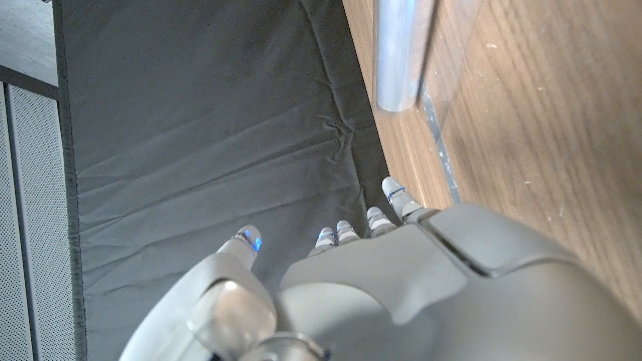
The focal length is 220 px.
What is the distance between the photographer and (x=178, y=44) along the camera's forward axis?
0.632 meters

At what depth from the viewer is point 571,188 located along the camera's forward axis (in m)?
0.115

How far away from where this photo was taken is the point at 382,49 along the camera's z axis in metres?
0.222

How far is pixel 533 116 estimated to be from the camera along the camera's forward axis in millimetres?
126

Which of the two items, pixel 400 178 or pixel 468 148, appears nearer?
pixel 468 148

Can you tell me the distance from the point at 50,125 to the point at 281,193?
74.2 cm

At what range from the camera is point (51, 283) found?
57.9cm

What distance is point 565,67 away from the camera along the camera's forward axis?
0.343 ft

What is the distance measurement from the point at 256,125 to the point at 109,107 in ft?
1.521

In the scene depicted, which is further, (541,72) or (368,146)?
(368,146)

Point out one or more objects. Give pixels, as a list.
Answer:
- cling film roll (398, 55)

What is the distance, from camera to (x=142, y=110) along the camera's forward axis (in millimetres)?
624

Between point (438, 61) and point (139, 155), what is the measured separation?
71.5cm

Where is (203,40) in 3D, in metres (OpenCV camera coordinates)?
(-0.314, -0.372, 0.619)

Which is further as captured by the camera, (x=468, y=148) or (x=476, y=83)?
(x=468, y=148)

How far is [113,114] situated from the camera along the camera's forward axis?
2.103ft

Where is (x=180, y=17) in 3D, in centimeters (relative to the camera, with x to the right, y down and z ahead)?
(-39.3, -44.8, 64.3)

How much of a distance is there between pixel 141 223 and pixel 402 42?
683 millimetres
